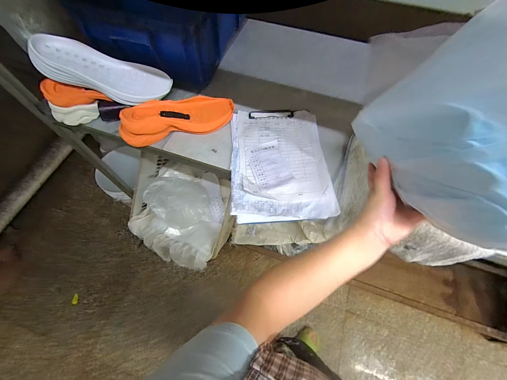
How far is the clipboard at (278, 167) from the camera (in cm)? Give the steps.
Edge pixels: (284, 110), (284, 221)
Real span: about 25.5 cm
Span in the image = 221 - 110 = 111 px
Focal length: about 220 px
Depth = focal length * real span / span in the image = 220 * 25.5 / 111 = 50.5 cm
